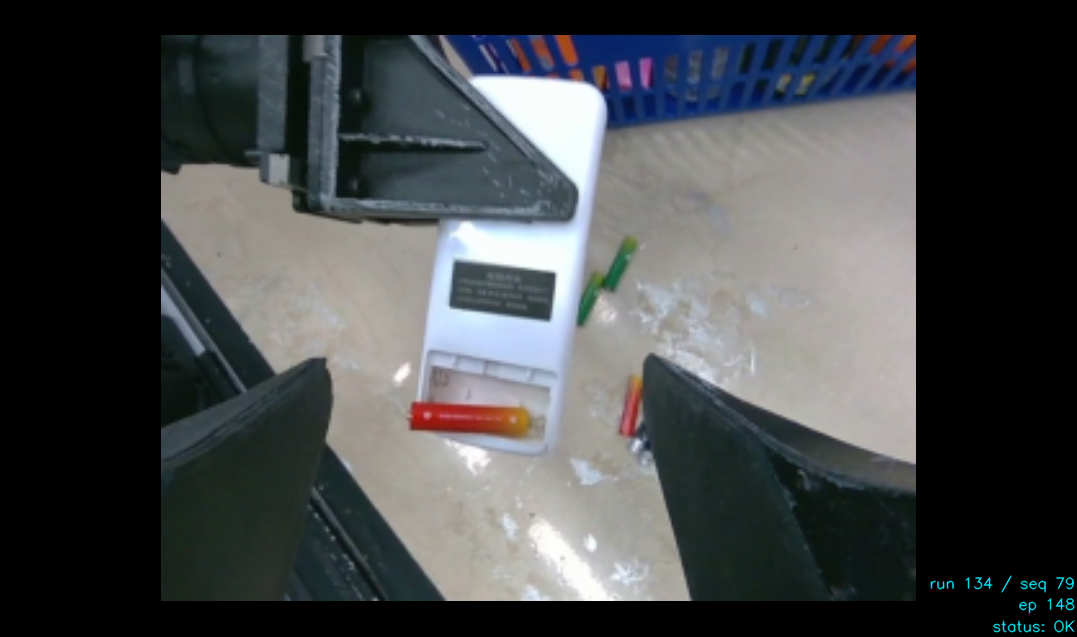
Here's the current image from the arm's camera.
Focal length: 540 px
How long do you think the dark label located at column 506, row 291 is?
It's about 3.6 cm long.
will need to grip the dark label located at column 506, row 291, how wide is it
Maybe 1.7 cm.
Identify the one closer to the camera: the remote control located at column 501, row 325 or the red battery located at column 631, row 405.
Closer: the remote control
